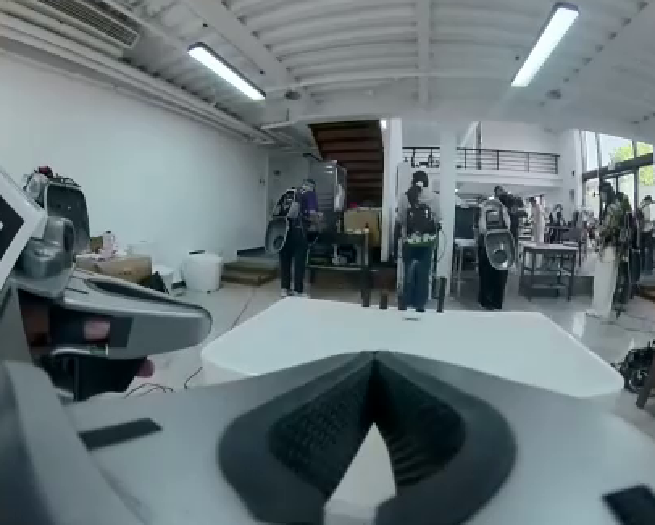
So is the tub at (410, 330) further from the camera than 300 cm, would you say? no
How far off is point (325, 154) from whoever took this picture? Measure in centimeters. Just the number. 429.7
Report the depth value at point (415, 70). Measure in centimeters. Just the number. 219.2
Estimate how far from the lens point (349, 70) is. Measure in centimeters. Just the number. 239.7
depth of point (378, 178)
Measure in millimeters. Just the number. 4102
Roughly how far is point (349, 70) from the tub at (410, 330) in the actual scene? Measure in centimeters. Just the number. 293.5
